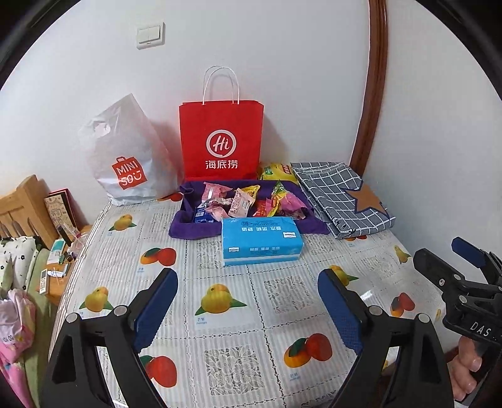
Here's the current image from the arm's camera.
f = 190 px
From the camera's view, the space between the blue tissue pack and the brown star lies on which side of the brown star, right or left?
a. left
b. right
a. left
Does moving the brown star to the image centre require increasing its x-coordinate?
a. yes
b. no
b. no
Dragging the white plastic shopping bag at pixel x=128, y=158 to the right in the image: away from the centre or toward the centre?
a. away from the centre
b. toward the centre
b. toward the centre
